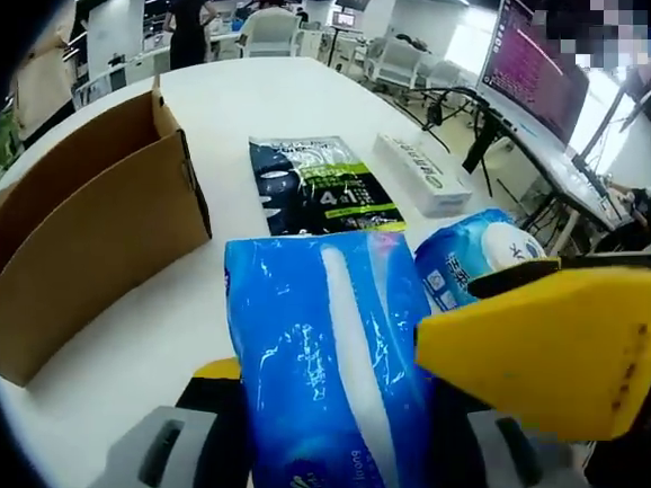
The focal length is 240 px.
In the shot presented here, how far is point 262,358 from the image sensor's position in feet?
0.24

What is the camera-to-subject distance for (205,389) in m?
0.07

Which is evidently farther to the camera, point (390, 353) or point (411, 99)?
point (411, 99)

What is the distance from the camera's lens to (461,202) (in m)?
0.22

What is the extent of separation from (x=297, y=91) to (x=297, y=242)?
417mm

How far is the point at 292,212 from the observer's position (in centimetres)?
19.0

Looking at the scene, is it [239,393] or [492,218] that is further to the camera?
[492,218]

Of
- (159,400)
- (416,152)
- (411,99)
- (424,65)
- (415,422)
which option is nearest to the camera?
(415,422)

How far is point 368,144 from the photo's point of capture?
290 mm

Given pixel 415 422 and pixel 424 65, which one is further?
pixel 424 65

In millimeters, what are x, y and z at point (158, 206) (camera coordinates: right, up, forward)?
(-97, 23, 112)

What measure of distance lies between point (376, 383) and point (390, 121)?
0.41m

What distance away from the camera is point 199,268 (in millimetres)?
151

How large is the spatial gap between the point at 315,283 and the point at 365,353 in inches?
1.29

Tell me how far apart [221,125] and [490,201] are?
38.9 cm

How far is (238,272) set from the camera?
96 millimetres

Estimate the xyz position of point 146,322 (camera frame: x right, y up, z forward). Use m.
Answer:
(-0.121, -0.051, 0.120)

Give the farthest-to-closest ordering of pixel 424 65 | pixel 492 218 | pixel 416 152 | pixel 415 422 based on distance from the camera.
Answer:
pixel 424 65 → pixel 416 152 → pixel 492 218 → pixel 415 422

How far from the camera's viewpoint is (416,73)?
2.13 metres

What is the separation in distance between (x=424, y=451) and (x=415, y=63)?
291.1 centimetres

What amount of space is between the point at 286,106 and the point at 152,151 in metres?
0.30

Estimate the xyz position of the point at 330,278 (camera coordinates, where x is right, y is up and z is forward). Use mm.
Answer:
(2, -14, 93)

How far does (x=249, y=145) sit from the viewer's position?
0.23 meters
